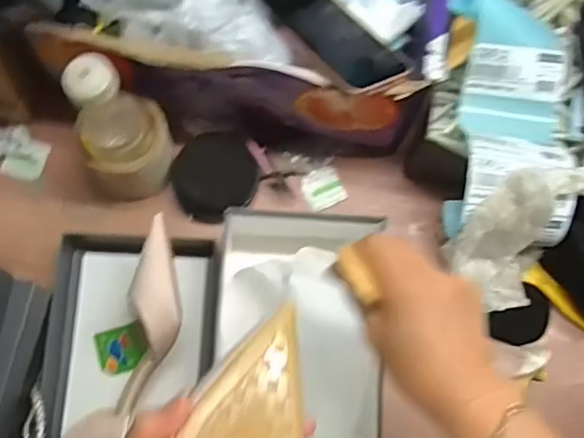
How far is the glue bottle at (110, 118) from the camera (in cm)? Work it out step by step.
Edges: (92, 52), (137, 200)
Physical span ≈ 15.1 cm
Apparent span = sqrt((137 - 92)^2 + (200 - 52)^2) = 155 px
Focal length ≈ 580 px
Depth = focal length * physical span / apparent span = 580 * 15.1 / 155 = 56.5 cm
